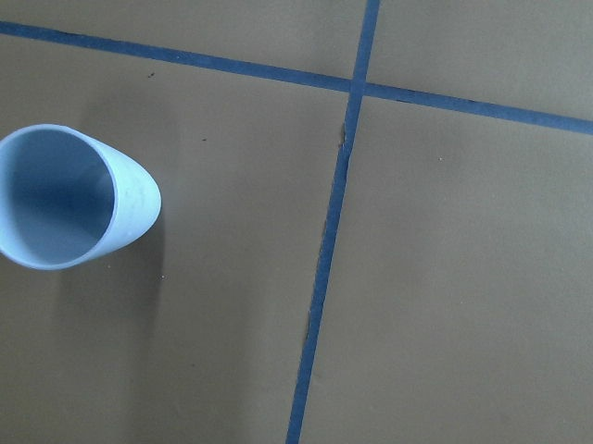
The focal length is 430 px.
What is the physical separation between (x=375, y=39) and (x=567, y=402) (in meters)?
0.32

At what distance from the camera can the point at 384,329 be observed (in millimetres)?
333

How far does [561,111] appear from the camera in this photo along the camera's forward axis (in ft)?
1.07

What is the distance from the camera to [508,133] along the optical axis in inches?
12.94

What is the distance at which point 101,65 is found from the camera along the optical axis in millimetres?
334

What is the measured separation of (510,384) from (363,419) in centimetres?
11.7

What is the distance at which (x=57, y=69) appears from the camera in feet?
1.10

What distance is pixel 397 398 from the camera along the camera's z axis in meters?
0.33

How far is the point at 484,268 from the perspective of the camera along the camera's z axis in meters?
0.33

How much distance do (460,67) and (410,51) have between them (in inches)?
1.62

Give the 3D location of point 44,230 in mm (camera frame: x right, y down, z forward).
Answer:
(-164, 7, 276)

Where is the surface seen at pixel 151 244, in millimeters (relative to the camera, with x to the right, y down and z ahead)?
(-115, 19, 336)

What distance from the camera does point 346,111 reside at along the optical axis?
33.1 cm

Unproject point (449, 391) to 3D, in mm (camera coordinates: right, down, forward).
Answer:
(118, 133, 333)

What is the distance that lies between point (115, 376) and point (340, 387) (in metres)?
0.18

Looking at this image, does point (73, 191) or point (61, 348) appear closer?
point (73, 191)

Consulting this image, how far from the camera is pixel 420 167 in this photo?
330 mm

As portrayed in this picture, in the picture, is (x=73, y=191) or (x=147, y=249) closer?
(x=73, y=191)

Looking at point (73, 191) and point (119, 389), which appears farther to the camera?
point (119, 389)

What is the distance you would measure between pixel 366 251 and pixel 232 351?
13.2 cm

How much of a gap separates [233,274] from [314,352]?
8.9 centimetres
